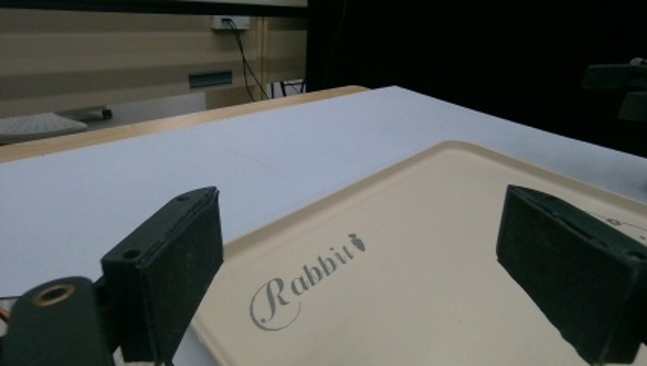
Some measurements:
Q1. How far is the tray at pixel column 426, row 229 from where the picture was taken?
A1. Roughly 26.9 cm from the viewpoint.

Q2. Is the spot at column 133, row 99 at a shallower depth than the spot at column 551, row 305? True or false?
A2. False.

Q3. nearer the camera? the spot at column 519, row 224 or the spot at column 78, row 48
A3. The spot at column 519, row 224.

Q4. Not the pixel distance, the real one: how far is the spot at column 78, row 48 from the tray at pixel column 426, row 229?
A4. It comes to 129.8 cm.

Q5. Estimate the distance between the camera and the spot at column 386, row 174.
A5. 33.3 cm.

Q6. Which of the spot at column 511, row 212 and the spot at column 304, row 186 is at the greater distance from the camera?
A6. The spot at column 304, row 186 is the farther one.

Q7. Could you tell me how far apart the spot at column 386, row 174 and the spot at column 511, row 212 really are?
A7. 24.4 cm or so.

